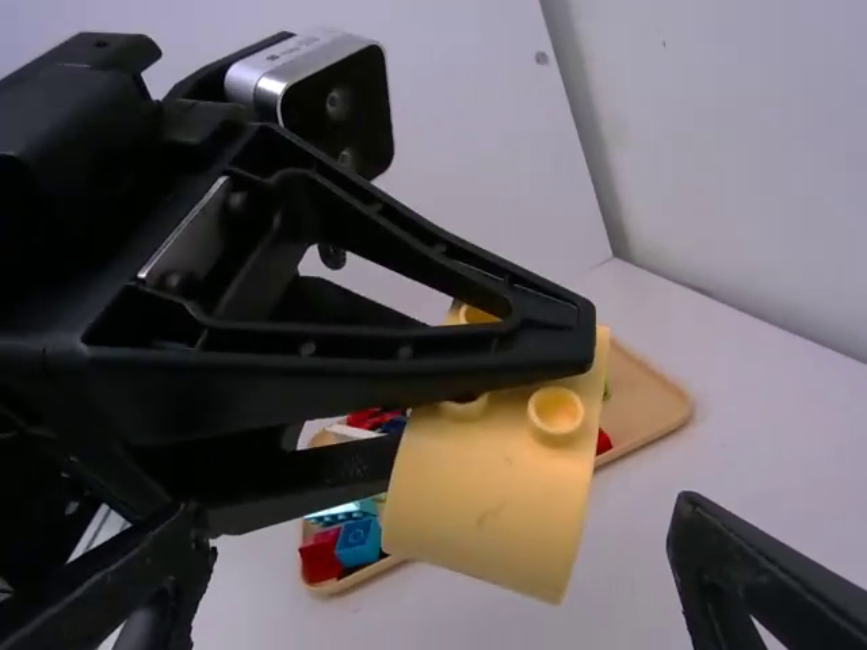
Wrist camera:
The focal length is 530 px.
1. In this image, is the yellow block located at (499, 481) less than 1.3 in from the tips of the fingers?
yes
